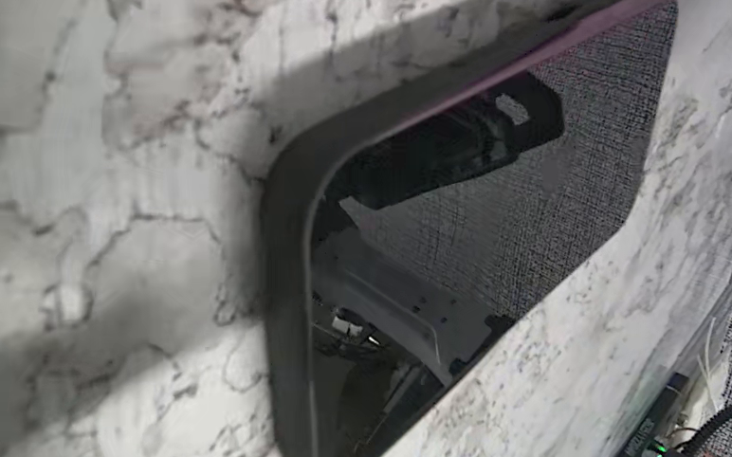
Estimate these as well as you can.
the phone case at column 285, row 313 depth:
11.0 cm
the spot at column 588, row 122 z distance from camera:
17.2 cm
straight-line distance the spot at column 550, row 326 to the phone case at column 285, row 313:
15.9 cm
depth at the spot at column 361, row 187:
10.8 cm
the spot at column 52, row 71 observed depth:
7.0 cm
